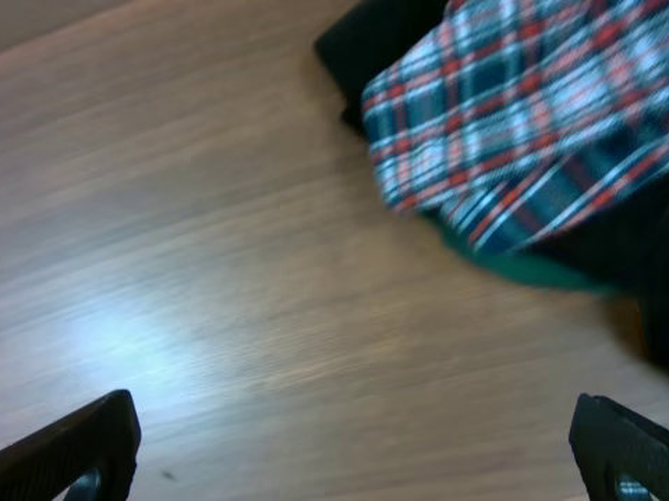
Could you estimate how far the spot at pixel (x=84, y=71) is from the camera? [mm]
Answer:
438 mm.
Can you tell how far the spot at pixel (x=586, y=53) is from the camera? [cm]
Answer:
21.7 cm.
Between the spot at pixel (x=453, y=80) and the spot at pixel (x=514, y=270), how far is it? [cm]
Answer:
13.4 cm.
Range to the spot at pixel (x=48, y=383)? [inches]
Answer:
15.3 in.
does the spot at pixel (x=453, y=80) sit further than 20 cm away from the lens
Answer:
Yes.
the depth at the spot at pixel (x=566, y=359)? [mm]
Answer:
301 mm.
